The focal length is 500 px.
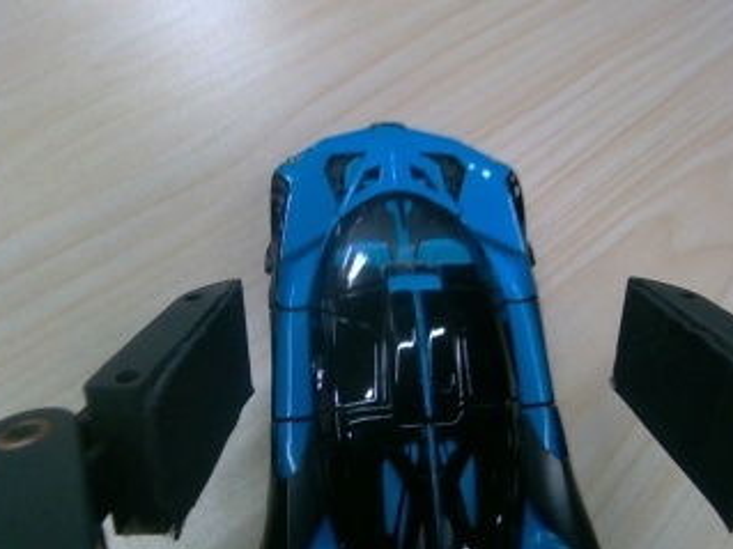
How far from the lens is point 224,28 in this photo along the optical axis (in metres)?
0.19

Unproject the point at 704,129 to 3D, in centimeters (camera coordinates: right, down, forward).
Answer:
(12.4, -5.3, 17.7)

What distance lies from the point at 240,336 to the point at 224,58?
12.9 centimetres

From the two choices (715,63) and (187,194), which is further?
(715,63)

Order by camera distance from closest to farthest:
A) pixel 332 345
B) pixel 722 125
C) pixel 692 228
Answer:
pixel 332 345 < pixel 692 228 < pixel 722 125

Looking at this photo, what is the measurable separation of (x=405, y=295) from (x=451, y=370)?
1.9 cm

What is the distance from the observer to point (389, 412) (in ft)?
0.29

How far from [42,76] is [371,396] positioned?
16.3cm

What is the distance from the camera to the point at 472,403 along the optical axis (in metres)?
0.10

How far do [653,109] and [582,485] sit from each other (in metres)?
0.14

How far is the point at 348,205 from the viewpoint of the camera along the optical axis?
12.0 cm

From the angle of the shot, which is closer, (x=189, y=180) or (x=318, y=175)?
(x=318, y=175)

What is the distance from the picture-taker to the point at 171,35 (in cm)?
18.4

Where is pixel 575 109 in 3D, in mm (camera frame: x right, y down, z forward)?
(76, -60, 179)

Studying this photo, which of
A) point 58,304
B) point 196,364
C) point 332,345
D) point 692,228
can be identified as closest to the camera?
point 196,364

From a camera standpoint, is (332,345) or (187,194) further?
(187,194)

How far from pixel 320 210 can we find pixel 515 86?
4.14 inches

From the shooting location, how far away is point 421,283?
10.9 centimetres

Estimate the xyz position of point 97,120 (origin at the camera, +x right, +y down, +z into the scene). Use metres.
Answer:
(-0.088, -0.050, 0.165)

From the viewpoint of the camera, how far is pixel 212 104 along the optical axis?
170mm

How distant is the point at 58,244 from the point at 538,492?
141 millimetres

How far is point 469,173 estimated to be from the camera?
12.5cm

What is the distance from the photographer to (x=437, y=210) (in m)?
0.12
